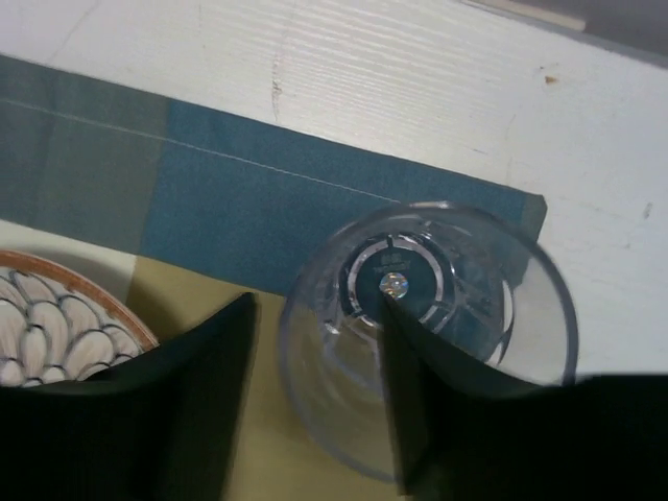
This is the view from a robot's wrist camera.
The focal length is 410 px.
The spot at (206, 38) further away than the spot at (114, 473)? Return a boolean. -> true
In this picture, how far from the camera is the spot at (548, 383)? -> 20.4 cm
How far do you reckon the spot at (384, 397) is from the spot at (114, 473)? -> 15.9 cm
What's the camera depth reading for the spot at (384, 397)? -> 20.1 cm
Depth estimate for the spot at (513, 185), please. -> 20.2 cm
